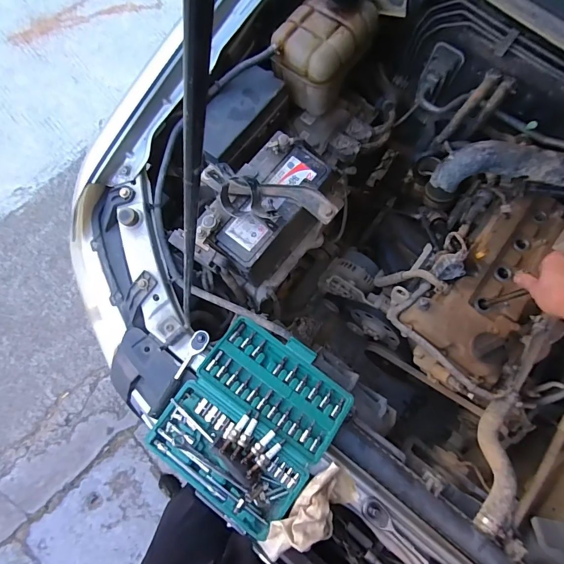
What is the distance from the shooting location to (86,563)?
1365mm

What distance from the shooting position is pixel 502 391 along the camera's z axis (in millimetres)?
719

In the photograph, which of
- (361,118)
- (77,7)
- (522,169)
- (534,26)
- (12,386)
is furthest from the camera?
(77,7)

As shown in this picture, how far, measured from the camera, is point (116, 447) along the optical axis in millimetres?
1475

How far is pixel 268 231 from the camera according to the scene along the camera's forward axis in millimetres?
606

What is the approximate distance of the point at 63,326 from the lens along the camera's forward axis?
64.96 inches

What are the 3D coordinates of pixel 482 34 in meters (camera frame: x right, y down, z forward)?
(0.396, -0.489, 0.720)

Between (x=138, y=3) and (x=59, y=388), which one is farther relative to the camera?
(x=138, y=3)

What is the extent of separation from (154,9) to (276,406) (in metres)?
2.599

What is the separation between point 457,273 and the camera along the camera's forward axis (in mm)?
713

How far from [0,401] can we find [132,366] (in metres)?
1.359

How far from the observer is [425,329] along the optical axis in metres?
0.706

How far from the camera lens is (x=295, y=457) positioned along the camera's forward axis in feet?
1.803

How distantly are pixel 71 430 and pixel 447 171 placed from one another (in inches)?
64.20

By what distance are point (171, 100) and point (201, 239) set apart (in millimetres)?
274

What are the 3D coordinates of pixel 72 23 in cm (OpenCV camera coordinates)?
(-122.3, -150.7, 212.5)

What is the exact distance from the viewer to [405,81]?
35.75 inches

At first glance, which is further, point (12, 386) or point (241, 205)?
point (12, 386)

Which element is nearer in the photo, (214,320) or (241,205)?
(241,205)

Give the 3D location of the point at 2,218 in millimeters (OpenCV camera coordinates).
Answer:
(-1368, -312, 1786)

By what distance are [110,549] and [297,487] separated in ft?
4.232

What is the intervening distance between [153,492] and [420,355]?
1.230 meters

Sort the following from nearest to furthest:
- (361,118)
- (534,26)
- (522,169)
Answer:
1. (534,26)
2. (522,169)
3. (361,118)
